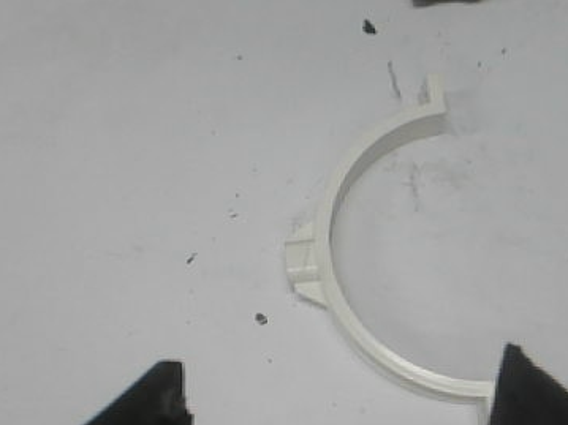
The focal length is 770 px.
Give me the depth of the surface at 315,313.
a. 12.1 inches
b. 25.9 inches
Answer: a. 12.1 inches
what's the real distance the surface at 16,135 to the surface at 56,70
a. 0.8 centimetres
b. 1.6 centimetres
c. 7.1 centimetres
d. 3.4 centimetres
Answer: d. 3.4 centimetres
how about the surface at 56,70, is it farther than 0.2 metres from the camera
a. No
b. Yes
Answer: b. Yes
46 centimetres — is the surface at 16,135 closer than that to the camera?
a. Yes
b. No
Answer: a. Yes
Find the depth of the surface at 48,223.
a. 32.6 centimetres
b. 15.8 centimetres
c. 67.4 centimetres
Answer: a. 32.6 centimetres
